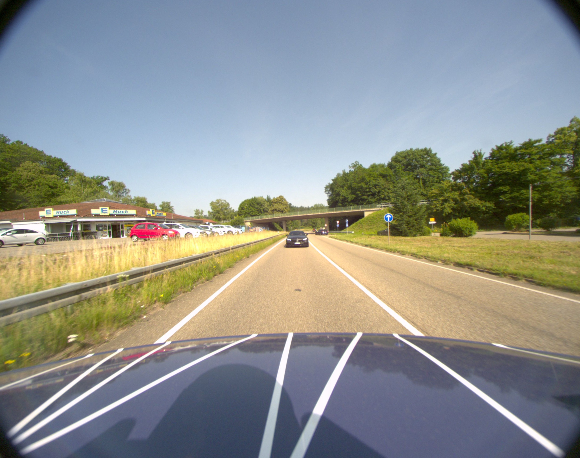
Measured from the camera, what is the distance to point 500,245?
42.5ft

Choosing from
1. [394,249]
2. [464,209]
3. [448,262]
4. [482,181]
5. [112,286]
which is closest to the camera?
[112,286]

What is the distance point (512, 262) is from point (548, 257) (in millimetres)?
2552

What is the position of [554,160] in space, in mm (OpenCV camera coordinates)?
(38012, -10237, 29405)

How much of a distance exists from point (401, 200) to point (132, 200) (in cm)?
8169

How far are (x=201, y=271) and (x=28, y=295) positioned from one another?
3.44 m

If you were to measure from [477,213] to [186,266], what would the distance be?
46052mm

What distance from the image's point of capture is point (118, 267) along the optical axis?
504 cm

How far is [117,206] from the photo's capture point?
1469 inches

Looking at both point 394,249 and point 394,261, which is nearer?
point 394,261

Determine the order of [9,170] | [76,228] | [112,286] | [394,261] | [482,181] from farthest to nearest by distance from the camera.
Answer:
[9,170] > [482,181] > [76,228] > [394,261] > [112,286]

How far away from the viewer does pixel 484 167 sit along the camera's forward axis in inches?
1342

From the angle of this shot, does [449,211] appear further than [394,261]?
Yes

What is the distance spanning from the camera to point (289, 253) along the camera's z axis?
45.1 feet

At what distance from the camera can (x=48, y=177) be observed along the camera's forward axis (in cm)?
5971

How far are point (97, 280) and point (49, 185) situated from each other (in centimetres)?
8334

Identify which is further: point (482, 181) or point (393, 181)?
point (393, 181)

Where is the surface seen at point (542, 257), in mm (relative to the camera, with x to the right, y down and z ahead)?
(10030, 1047, 8140)

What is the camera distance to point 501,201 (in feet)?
110

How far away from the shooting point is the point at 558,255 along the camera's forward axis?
838 centimetres

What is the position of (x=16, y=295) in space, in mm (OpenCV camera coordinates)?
(-4477, 1054, 3315)

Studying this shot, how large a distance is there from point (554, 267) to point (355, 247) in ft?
37.3

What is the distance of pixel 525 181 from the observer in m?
29.9
